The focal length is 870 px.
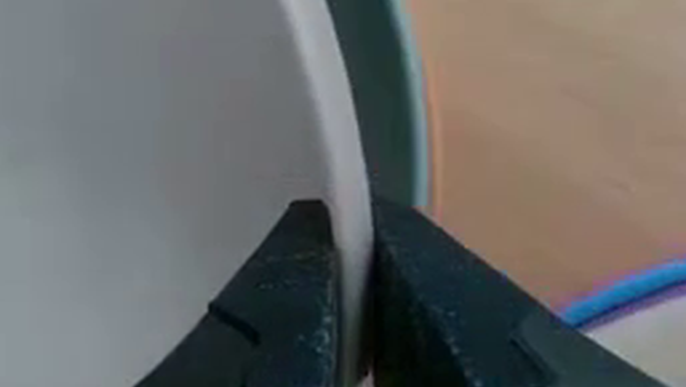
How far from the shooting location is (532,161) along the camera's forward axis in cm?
16.8

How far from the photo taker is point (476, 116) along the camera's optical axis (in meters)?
0.169

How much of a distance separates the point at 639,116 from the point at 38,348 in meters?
0.118

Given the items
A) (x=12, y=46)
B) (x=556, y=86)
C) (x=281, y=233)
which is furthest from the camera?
(x=556, y=86)

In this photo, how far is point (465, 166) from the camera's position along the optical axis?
6.72 inches

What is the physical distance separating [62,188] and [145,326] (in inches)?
1.12

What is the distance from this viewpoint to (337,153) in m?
0.095

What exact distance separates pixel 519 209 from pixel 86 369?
8.5 cm

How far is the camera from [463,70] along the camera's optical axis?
6.64 inches

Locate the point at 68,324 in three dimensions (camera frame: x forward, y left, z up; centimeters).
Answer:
(15.5, 4.9, -2.3)

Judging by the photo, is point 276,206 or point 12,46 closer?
point 276,206

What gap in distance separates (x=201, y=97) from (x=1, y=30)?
0.155 ft

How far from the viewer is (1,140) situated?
154 millimetres

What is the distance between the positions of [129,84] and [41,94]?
23 mm

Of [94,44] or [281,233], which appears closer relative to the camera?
[281,233]

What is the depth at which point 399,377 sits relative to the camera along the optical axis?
0.284 feet

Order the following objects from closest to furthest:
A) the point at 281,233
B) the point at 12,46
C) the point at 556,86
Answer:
the point at 281,233, the point at 12,46, the point at 556,86

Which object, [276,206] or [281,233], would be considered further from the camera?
[276,206]

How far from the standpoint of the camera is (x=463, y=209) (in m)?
0.172

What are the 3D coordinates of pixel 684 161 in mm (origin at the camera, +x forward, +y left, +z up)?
(162, -61, 6)

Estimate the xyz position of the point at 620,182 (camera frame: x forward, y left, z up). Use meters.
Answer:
(0.165, -0.050, 0.003)

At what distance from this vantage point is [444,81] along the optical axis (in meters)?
0.170

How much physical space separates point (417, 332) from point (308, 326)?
1.1cm
